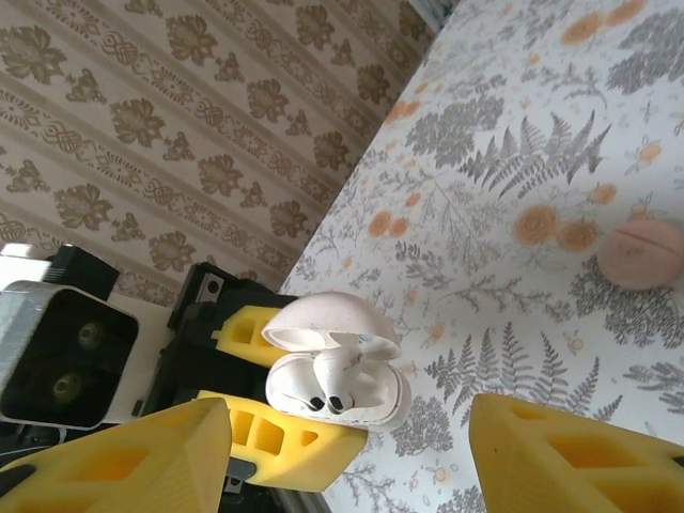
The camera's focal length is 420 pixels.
In image coordinates, is the small pink disc located right or left of the white earbuds? Answer in JSON.
Answer:
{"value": "right"}
Using the small pink disc as the baseline, is the white earbuds closer to the camera or farther from it? Answer in JSON.
Answer:
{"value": "closer"}
In the camera image, is the small pink disc up or down from the white earbuds? Answer in JSON.
Answer:
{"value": "up"}
